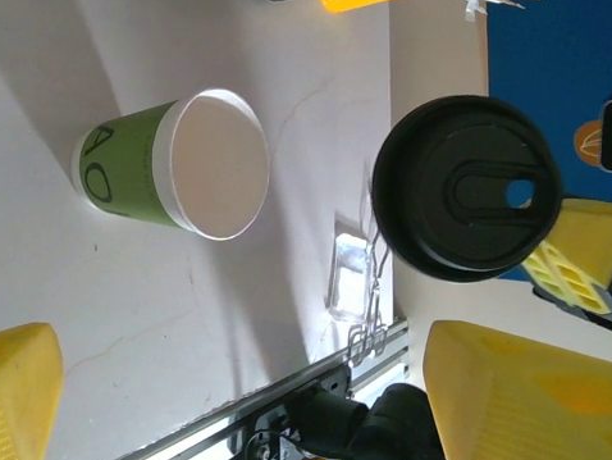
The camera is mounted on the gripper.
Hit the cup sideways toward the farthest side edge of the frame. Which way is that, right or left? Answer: right
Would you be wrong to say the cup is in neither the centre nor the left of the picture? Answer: yes
